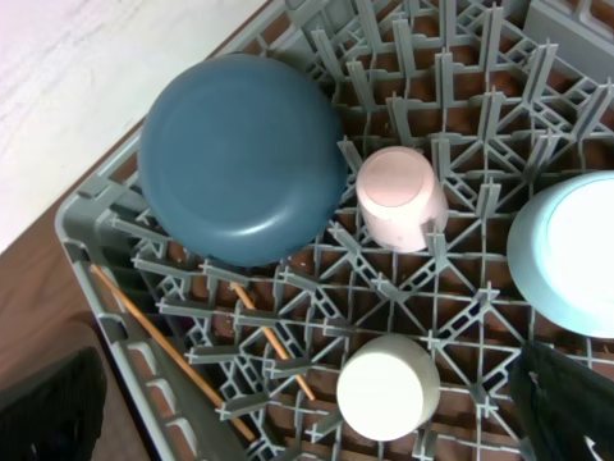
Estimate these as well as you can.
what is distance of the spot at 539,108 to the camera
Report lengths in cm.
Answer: Roughly 37.7 centimeters.
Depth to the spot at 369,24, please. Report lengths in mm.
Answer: Its depth is about 412 millimeters.
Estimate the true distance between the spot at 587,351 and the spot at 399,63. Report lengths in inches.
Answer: Estimated: 11.7 inches.
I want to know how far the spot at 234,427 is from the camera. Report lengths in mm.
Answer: Its depth is about 397 millimeters.
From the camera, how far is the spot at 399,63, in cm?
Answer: I'd estimate 40.5 centimeters.
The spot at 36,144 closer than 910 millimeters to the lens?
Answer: yes
